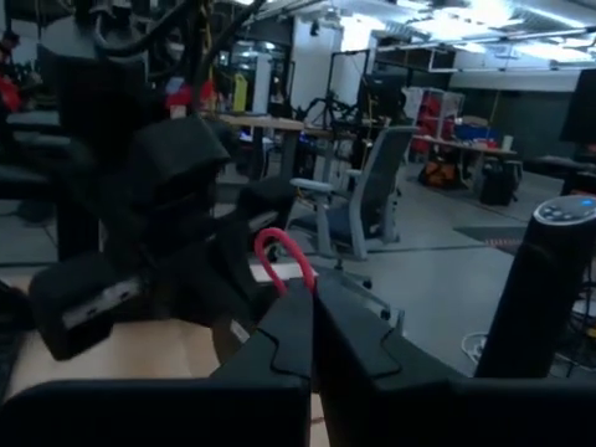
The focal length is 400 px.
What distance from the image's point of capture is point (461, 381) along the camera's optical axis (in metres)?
0.038

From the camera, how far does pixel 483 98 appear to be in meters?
5.578

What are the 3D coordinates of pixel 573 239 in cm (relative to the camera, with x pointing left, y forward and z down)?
(-56.7, 86.3, 3.2)

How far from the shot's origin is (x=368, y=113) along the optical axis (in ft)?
14.805

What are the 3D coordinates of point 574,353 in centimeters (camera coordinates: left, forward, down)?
(-146.7, 222.0, 69.1)

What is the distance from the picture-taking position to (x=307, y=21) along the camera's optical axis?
533.4 centimetres

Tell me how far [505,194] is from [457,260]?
2355 mm

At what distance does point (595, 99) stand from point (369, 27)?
11.944 feet

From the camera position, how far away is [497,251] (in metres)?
4.031

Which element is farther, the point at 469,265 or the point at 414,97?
the point at 414,97

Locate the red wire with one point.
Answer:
(301, 262)

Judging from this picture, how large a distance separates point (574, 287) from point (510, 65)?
5.344m

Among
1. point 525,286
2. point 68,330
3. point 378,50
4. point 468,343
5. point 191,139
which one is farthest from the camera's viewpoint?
point 378,50

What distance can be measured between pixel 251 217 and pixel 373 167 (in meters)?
1.840

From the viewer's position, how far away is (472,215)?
207.08 inches

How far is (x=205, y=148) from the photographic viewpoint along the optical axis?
0.750 ft

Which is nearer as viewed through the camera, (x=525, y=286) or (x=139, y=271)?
(x=139, y=271)

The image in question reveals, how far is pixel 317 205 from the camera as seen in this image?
7.243 feet
